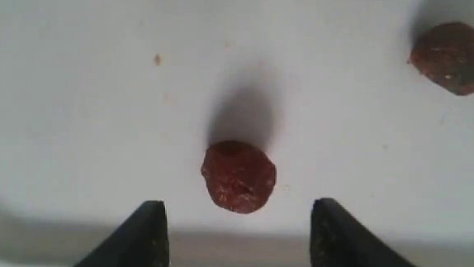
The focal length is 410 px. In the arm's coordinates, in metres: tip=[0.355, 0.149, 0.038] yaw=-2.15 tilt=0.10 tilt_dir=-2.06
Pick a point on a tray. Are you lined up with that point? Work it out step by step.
Tray: at (127, 51)
Spot straight below the gripper: (231, 182)
Gap right in the image: about -0.037 m
Gap up in the image: about 0.042 m
Image right, in the arm's axes = (cos(yaw), sin(yaw)) = (cos(-2.15), sin(-2.15)) = (-0.547, -0.837)
Image up, in the arm's axes = (-sin(yaw), cos(yaw)) = (0.837, -0.547)
Move = gap right * image right + gap up * image up = -0.037 * (-0.547, -0.837) + 0.042 * (0.837, -0.547) = (0.055, 0.008) m
Goal = tip + move = (0.355, 0.149) + (0.055, 0.008) = (0.410, 0.157) m
Length of the move = sqrt(0.055^2 + 0.008^2) = 0.056 m
Lined up (within 0.02 m)? 0.056 >= 0.02, so no
